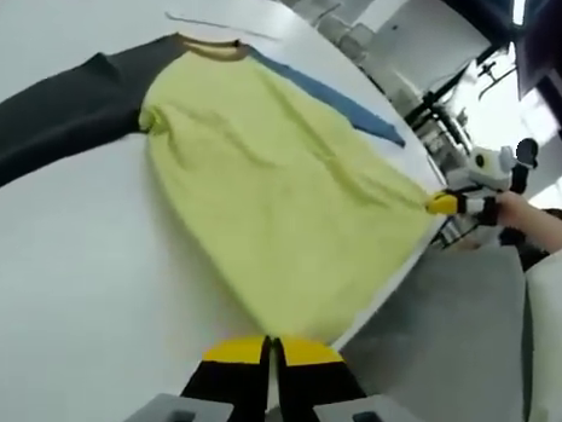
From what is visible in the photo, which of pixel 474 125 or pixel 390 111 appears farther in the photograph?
pixel 474 125

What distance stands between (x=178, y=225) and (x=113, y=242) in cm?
5.1

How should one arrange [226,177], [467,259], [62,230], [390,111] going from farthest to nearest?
[390,111], [467,259], [226,177], [62,230]

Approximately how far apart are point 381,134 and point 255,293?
48.4 cm

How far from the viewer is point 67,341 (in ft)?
0.314

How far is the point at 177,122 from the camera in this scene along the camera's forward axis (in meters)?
0.208

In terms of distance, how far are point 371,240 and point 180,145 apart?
23.0 centimetres

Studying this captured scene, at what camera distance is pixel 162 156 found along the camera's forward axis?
0.195 meters

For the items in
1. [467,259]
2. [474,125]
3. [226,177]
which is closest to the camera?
[226,177]

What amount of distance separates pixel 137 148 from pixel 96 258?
4.02 inches

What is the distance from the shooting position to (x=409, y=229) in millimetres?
332

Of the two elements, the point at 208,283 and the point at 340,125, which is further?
the point at 340,125

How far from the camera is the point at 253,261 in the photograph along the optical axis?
19.3 cm

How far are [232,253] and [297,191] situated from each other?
103 mm

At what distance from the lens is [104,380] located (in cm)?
9.7

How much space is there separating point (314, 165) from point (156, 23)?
37.6 cm

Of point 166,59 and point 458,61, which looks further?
point 458,61

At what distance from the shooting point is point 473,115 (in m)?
2.747

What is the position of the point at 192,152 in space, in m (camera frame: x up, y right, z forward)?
(0.051, -0.076, 0.210)

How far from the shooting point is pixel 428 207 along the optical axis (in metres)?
0.347

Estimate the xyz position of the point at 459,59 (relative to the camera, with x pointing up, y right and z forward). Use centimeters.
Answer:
(275.5, 320.7, 313.5)

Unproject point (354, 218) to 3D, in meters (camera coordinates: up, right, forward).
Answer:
(-0.008, 0.086, 0.292)

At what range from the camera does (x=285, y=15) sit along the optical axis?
83.5 centimetres
